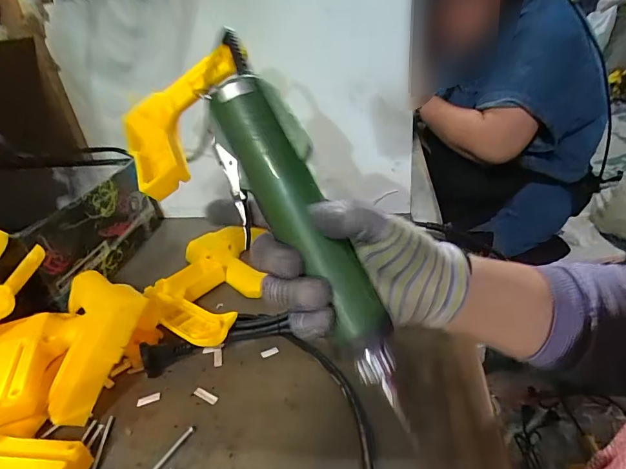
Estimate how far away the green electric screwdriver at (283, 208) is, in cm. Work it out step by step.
Edge pixels: (210, 105), (409, 426)
Actual span across the view ~ 23.2 cm
Apparent span = sqrt((409 - 210)**2 + (426 - 105)**2) = 378 px
Focal length ~ 390 px
Distance = focal length * actual span / apparent span = 390 * 23.2 / 378 = 23.9 cm
